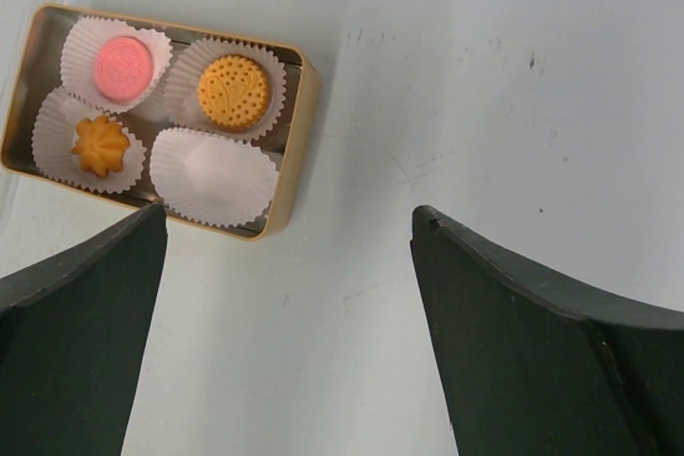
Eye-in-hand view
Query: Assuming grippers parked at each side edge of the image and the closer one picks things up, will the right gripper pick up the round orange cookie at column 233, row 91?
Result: No.
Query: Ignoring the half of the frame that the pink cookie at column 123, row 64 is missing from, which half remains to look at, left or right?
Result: Left.
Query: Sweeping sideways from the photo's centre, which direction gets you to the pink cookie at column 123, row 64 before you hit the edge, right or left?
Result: Left.
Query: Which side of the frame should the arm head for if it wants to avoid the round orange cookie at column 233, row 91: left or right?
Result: Right.
